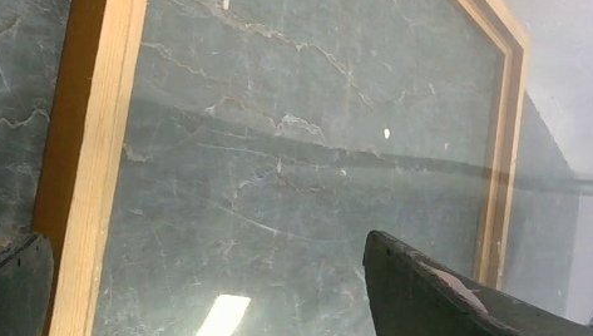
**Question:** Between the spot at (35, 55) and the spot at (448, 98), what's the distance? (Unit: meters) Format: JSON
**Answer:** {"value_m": 0.333}

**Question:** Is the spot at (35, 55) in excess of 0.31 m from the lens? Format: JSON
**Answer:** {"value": false}

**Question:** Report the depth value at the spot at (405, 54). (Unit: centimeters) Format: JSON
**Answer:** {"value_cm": 36.6}

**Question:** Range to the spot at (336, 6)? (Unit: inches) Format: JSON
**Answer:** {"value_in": 11.6}

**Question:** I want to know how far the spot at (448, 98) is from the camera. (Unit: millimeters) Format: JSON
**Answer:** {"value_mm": 429}

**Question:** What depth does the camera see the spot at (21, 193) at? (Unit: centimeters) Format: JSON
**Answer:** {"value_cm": 15.5}

